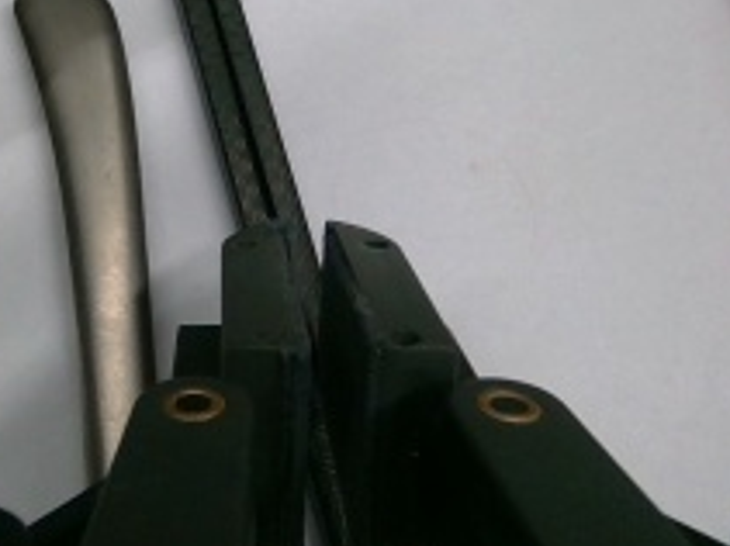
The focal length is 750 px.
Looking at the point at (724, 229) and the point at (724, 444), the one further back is the point at (724, 229).
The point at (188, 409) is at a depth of 7 cm.
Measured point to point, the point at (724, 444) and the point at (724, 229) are 4 cm apart.
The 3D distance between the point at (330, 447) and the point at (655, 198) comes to 10 cm.
